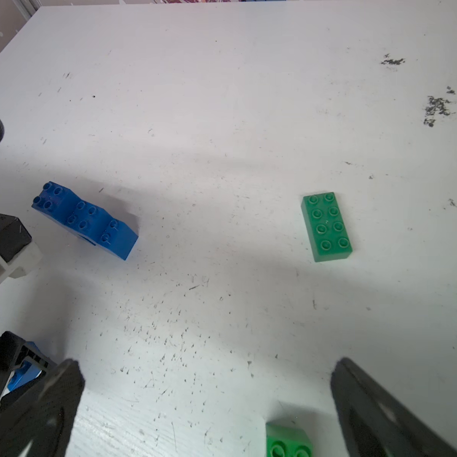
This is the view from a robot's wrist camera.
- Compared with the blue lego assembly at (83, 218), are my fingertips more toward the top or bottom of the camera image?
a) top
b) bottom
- b
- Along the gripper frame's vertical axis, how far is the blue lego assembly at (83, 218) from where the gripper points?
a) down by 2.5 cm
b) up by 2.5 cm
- a
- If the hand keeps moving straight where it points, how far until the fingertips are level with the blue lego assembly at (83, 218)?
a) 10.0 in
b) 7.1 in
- b
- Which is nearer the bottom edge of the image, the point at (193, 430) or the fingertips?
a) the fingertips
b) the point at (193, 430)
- b
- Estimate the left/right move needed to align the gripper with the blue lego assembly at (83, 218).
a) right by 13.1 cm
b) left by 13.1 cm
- b
